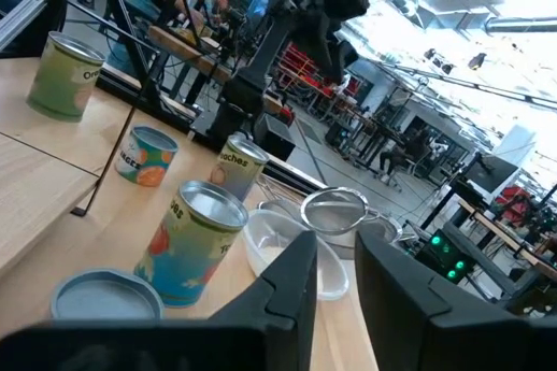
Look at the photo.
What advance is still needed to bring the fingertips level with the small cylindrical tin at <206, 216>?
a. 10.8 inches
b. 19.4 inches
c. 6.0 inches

c

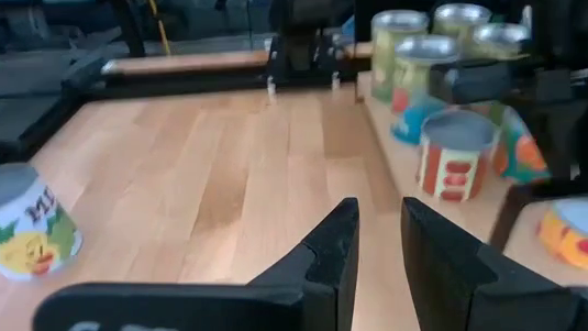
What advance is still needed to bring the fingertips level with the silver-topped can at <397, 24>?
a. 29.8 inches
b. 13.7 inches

b

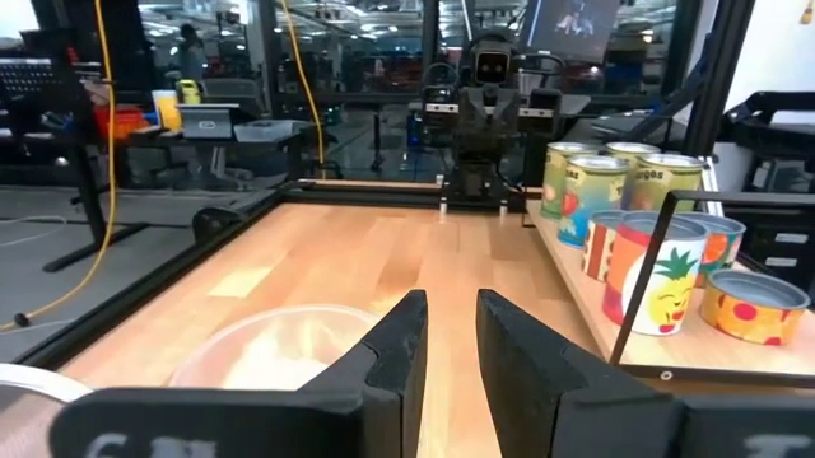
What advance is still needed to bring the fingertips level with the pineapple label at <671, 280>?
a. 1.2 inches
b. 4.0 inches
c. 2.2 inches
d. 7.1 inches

d

